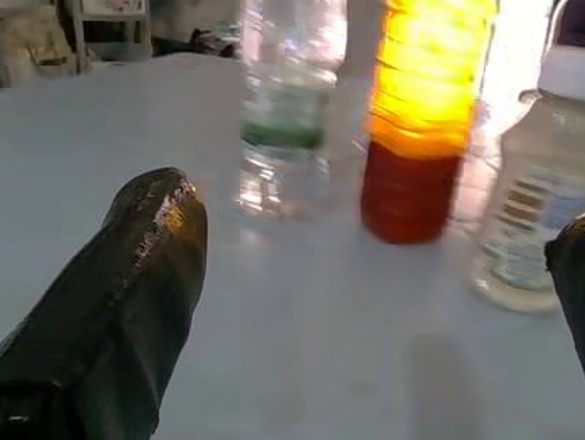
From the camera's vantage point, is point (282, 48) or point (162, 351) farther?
point (282, 48)

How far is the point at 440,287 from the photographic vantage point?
315mm

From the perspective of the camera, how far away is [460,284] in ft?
1.045

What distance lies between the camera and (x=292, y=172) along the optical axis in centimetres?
37.8

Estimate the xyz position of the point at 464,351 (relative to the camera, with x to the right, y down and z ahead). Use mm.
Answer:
(79, 61, 258)

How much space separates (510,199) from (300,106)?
0.486 feet

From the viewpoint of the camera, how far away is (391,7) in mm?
318

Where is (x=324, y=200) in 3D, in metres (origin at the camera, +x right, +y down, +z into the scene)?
(0.024, -0.014, 0.414)

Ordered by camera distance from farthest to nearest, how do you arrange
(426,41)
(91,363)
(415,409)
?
1. (426,41)
2. (415,409)
3. (91,363)

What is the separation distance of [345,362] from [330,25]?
20.9 centimetres

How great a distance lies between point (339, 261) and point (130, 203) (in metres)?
0.258

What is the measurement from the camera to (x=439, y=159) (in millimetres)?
335

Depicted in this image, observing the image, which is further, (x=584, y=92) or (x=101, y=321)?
(x=584, y=92)

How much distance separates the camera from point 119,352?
6.5 cm

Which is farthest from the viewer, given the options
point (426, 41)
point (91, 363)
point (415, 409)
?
point (426, 41)

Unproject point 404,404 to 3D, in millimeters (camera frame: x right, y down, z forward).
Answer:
(44, 73, 222)

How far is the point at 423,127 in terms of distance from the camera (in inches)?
12.83

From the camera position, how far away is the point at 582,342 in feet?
0.284

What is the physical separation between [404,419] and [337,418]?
0.084 feet

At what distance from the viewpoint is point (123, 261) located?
0.072 meters

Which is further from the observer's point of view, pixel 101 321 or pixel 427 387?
pixel 427 387

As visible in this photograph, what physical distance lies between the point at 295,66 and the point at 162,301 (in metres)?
0.288

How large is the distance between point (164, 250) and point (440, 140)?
27.6 cm
